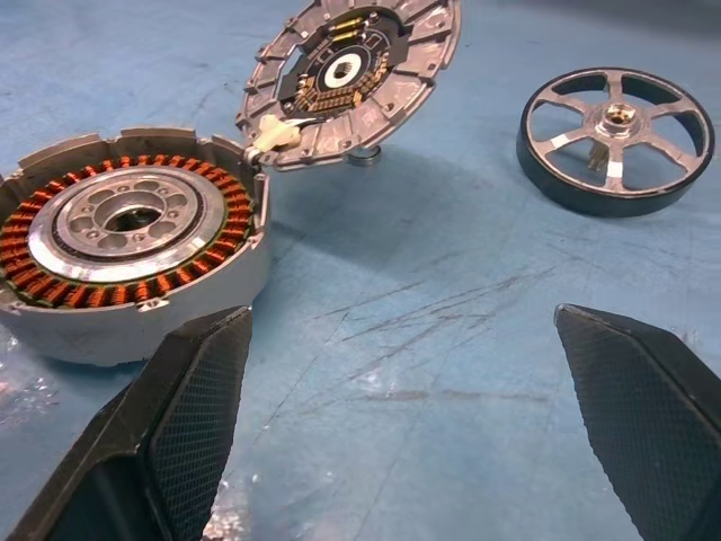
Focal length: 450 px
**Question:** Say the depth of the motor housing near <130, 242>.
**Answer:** Roughly 15 cm.

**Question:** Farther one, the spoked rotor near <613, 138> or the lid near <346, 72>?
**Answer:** The spoked rotor.

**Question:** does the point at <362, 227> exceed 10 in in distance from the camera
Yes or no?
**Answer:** No.

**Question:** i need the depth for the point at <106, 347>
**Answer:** Roughly 14 cm.

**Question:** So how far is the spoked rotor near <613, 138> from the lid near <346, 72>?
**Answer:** Roughly 14 cm.

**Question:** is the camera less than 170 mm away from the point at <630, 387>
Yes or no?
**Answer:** Yes.

